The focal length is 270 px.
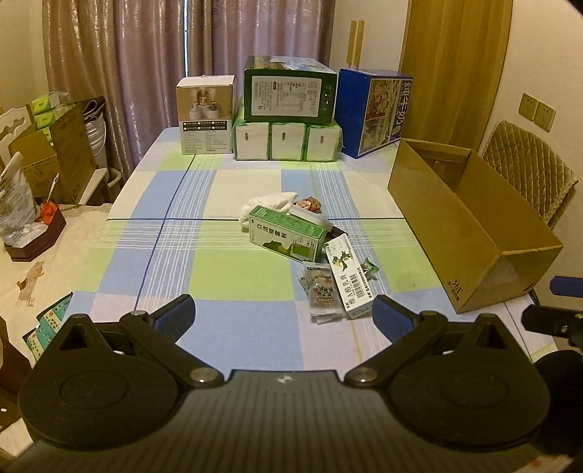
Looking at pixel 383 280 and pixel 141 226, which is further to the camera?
pixel 141 226

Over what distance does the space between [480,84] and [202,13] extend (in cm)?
137.5

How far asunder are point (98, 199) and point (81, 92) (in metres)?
0.81

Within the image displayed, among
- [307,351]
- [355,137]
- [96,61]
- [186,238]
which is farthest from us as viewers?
[96,61]

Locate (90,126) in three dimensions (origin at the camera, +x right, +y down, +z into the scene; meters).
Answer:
(-1.038, -0.560, 1.105)

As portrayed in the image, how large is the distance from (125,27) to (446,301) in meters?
1.81

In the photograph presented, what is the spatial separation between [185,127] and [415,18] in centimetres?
76.9

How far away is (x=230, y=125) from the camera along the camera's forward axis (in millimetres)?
602

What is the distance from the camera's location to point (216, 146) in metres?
0.64

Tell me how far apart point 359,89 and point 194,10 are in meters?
1.15

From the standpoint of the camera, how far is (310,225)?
393mm

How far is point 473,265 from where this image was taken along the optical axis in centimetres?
30.7

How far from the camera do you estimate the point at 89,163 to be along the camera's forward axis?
113.4 centimetres

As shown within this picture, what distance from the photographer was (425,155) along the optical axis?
1.707ft

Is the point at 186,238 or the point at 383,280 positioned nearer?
the point at 383,280

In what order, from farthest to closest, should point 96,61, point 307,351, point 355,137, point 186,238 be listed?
point 96,61 > point 355,137 > point 186,238 > point 307,351

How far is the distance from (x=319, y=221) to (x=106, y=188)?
1.39 metres

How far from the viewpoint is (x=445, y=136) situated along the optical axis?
885mm

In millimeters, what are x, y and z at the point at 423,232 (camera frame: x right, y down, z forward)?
(248, 3, 440)

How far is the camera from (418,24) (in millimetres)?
592

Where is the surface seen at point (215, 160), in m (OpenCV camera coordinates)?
(-0.165, -0.170, 0.628)

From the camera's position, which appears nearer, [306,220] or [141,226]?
[306,220]

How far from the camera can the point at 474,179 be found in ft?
1.71
